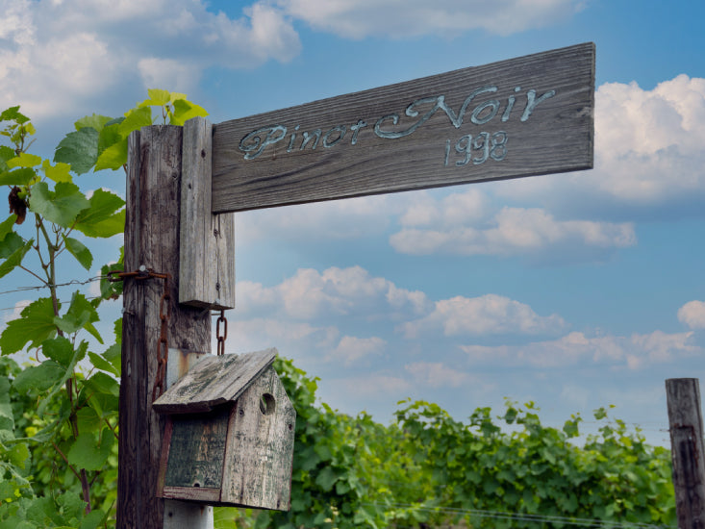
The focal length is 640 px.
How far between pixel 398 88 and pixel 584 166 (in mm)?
618

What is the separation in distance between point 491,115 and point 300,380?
369cm

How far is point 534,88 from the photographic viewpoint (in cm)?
178

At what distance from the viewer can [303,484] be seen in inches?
203

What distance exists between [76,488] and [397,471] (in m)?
3.54

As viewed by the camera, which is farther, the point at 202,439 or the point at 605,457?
the point at 605,457

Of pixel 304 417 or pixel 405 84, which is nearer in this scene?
pixel 405 84

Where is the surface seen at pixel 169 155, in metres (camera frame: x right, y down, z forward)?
(-0.62, -0.37, 2.19)

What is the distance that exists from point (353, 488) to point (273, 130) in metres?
3.50

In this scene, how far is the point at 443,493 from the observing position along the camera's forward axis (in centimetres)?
600

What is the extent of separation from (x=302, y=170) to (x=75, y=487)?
3966 mm

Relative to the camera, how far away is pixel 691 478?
12.6 feet

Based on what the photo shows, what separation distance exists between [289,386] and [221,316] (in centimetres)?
306

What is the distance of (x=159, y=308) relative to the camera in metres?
2.07

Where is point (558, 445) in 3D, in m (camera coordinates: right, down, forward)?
(1.75, 1.54, 5.46)

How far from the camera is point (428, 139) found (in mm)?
1883

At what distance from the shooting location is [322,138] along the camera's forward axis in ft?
6.72

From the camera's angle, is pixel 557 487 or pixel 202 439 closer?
pixel 202 439

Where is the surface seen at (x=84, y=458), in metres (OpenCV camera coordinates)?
(-0.89, 0.65, 2.14)

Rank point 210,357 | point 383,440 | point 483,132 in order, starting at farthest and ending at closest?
point 383,440, point 210,357, point 483,132

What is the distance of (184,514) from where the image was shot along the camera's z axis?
2.00 meters

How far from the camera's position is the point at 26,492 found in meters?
2.76

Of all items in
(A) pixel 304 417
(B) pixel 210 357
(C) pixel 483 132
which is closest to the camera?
(C) pixel 483 132
